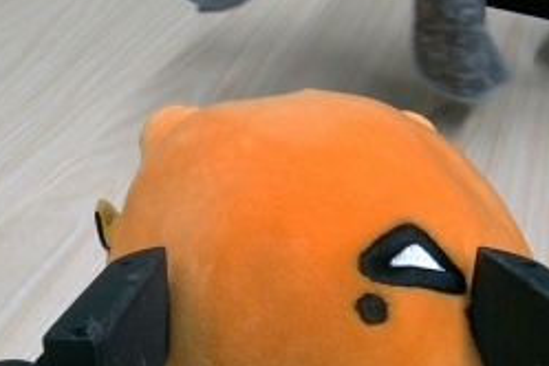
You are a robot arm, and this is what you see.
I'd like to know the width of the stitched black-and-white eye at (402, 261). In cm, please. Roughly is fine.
Maybe 1 centimetre.
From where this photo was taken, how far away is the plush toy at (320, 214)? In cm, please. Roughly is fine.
That's 9 centimetres.
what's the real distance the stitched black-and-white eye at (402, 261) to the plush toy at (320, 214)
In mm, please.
That's roughly 17 millimetres.
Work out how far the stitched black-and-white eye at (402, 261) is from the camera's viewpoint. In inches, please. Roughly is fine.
About 4 inches from the camera.
